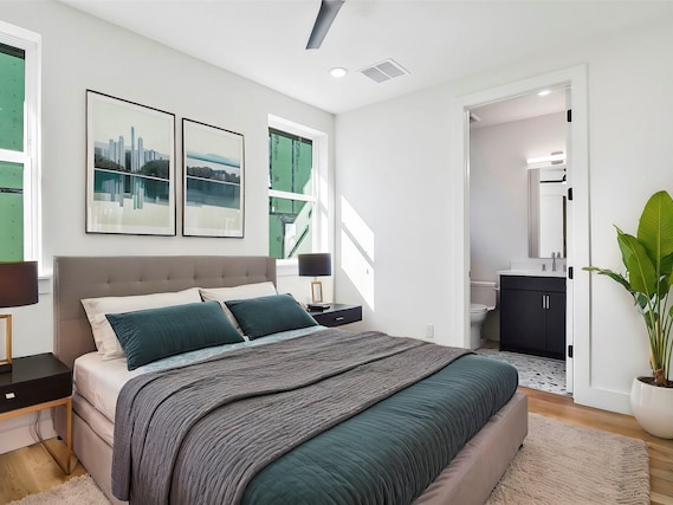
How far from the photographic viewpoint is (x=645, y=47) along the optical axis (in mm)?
2940

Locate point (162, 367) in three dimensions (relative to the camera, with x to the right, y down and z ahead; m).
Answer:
(-0.92, 0.61, 2.06)

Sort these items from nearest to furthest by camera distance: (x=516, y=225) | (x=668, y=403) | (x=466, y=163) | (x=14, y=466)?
(x=14, y=466) → (x=668, y=403) → (x=466, y=163) → (x=516, y=225)

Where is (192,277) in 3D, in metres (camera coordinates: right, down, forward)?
(-1.17, 0.20, 3.15)

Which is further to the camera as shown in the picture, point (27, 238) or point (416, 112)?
point (416, 112)

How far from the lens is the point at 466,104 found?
3.75 meters

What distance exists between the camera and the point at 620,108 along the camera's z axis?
9.93 feet

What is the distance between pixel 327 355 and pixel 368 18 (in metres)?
2.30

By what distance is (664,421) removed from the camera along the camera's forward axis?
256 cm

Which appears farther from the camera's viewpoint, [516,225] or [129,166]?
[516,225]

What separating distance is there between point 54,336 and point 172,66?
2201mm

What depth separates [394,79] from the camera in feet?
12.4

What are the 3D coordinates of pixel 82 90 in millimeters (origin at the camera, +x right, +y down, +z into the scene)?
(-1744, -1110, 2636)

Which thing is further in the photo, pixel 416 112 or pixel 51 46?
pixel 416 112

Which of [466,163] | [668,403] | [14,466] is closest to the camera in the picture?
[14,466]

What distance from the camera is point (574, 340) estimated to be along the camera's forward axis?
3.21 m

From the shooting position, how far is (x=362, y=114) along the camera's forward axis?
4503mm

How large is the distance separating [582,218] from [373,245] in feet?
6.50

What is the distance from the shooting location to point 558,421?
9.29ft

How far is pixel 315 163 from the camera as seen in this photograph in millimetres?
4747

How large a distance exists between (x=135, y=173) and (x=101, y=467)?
1.96 meters

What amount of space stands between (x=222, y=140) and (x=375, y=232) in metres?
1.88

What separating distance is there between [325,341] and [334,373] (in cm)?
67
